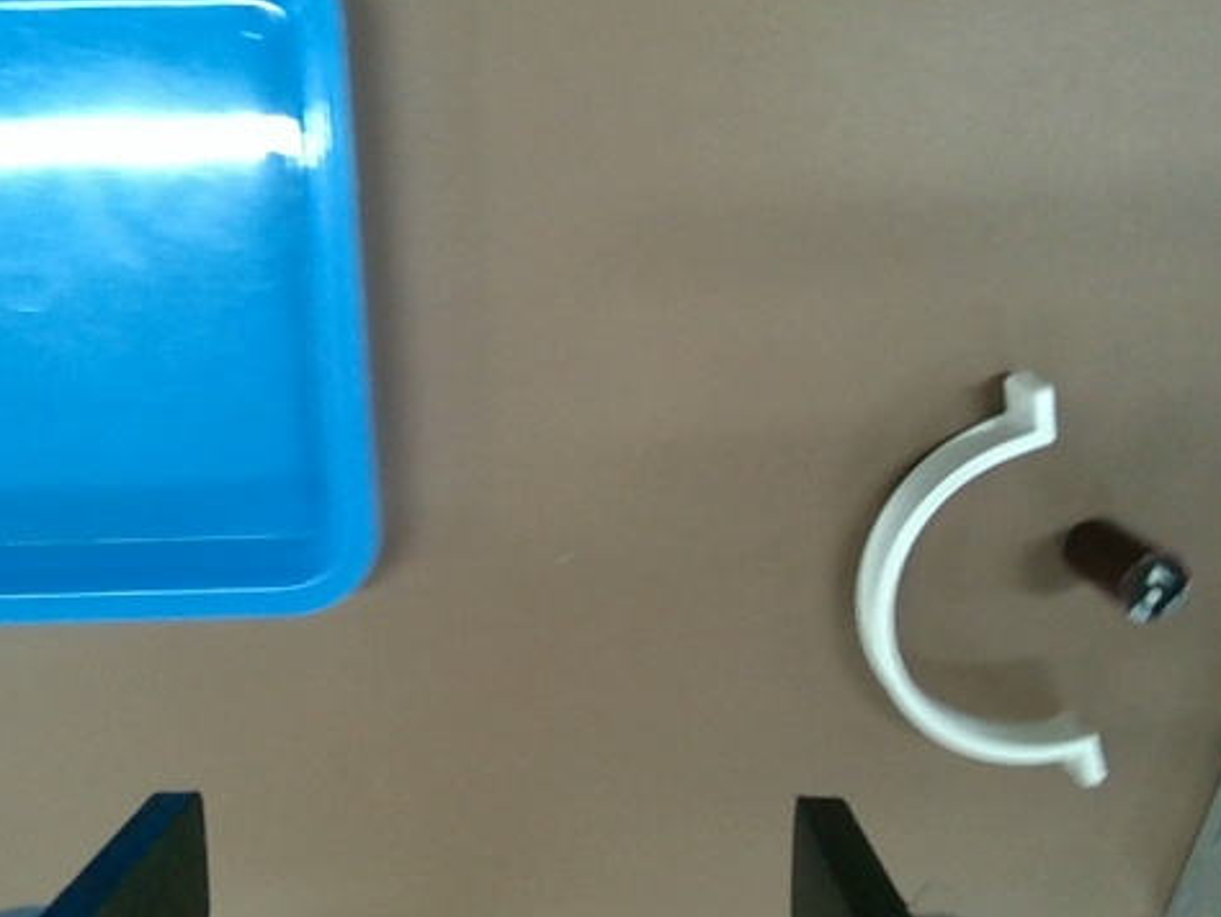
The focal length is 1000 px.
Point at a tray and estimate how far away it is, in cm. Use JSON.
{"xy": [47, 307], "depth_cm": 40.0}
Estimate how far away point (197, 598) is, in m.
0.413
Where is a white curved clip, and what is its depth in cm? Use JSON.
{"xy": [1026, 426], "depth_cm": 41.5}
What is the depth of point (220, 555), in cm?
42.6
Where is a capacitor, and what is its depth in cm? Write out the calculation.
Location: (1147, 578)
Opposite edges: (1080, 526), (1177, 607)
Apparent size = sqrt((1177 - 1080)**2 + (607 - 526)**2) = 126 px
Physical size ~ 5.1 cm
Depth = focal length * physical size / apparent size = 1000 * 5.1 / 126 = 40.5 cm
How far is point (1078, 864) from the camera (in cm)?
50.4
